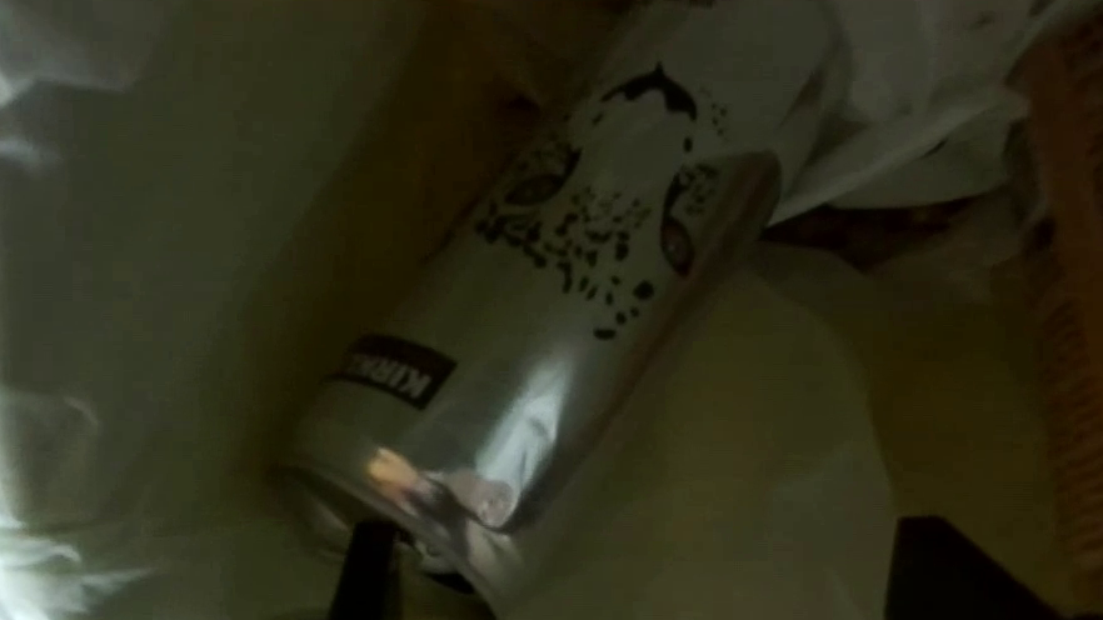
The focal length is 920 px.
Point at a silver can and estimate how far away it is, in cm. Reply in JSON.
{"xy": [458, 416], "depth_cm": 16.0}
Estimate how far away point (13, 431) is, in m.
0.116
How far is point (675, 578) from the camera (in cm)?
18.7
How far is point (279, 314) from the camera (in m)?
0.164
